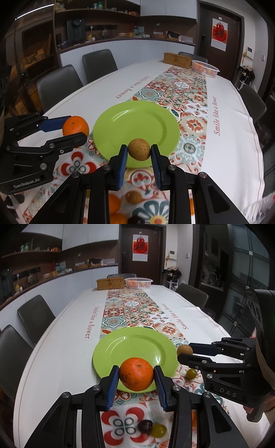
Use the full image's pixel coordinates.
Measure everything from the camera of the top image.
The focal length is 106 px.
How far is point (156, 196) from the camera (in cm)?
15.7
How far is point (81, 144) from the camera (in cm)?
11.6
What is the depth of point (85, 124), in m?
0.13
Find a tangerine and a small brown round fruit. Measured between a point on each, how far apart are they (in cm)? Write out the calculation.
Tangerine: pixel (75, 126), depth: about 12.2 cm
Small brown round fruit: pixel (139, 149), depth: about 11.2 cm
Difference in the image plane: about 8.7 cm
Depth difference = 12.2 - 11.2 = 1.0 cm
Total distance = sqrt(difference in the image plane^2 + depth difference^2) = sqrt(8.7^2 + 1.0^2) = 8.8 cm
